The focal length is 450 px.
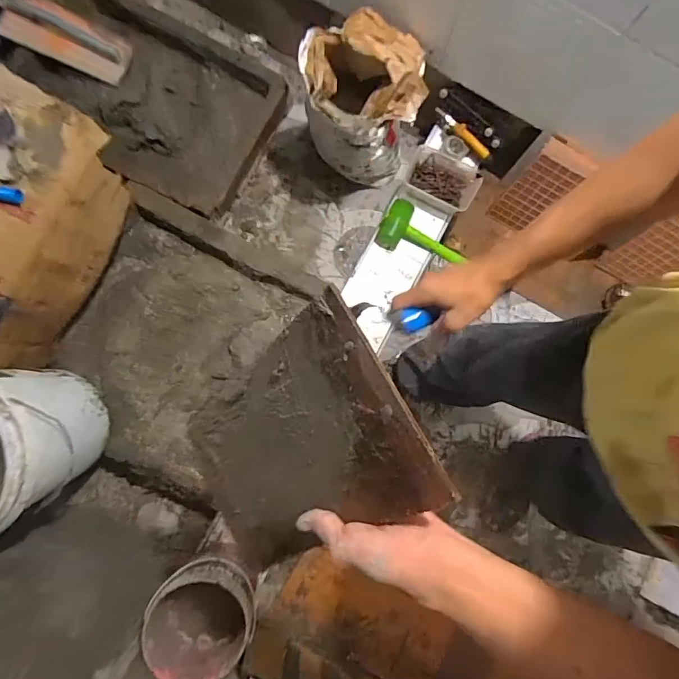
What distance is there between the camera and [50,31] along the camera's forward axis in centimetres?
112.5

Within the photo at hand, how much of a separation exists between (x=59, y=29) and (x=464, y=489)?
154.9 centimetres

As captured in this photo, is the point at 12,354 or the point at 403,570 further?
the point at 12,354

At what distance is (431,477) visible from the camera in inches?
13.73

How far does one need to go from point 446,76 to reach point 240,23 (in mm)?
624

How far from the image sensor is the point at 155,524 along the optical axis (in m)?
1.134

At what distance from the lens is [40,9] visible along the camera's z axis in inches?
43.65

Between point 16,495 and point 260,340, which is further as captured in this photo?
point 260,340

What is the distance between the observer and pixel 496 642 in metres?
0.324

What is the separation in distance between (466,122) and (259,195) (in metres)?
0.590

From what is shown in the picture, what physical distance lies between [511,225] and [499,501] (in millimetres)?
781

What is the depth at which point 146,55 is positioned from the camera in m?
1.209

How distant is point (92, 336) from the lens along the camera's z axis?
1.163 m

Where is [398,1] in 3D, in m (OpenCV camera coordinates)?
(0.124, -0.699, 0.904)

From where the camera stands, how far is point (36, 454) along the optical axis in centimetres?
79.9

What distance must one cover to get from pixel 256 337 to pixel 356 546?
31.38 inches

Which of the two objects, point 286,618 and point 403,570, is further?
point 286,618

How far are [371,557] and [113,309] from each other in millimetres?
1002

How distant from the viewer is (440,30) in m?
0.933

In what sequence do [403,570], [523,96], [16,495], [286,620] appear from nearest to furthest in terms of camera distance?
[403,570]
[16,495]
[523,96]
[286,620]

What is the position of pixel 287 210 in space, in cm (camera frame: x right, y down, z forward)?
(-14.0, -36.3, 126.5)

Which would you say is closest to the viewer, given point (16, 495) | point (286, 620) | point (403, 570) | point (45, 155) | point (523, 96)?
point (403, 570)

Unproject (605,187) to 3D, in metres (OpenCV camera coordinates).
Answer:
(0.254, -0.145, 0.405)
